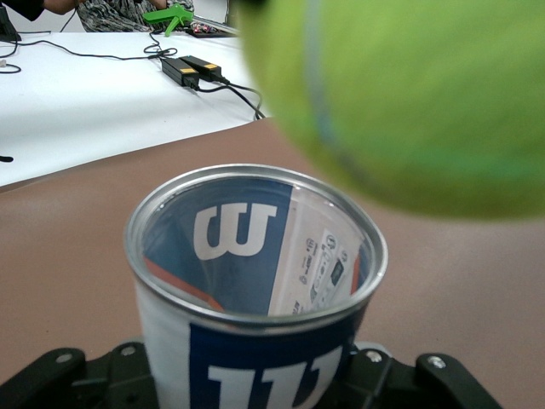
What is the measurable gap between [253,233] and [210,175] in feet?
0.101

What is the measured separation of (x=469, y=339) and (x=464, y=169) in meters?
0.291

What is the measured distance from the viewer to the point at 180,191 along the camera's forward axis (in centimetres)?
11.7

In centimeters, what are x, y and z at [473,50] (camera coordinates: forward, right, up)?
(9.0, 5.5, 4.3)

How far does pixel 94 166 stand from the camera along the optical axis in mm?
441

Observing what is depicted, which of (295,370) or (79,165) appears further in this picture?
(79,165)

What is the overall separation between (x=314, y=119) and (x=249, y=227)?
0.165 feet

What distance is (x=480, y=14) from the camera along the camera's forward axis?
87 mm

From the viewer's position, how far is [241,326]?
0.073 m

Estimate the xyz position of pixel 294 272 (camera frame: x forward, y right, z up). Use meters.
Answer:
(0.141, 0.008, -0.027)

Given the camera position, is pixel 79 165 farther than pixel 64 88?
No

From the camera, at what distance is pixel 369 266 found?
4.20 inches

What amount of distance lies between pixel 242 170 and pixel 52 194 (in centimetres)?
35.9

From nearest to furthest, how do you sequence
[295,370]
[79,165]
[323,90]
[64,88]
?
[295,370], [323,90], [79,165], [64,88]

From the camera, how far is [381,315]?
1.082ft

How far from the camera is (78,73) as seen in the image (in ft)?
2.276

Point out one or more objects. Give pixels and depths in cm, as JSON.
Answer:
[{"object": "can", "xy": [255, 281], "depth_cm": 14.8}, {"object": "ball", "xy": [409, 94], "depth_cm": 10.0}]

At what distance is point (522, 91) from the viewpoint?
0.091 metres
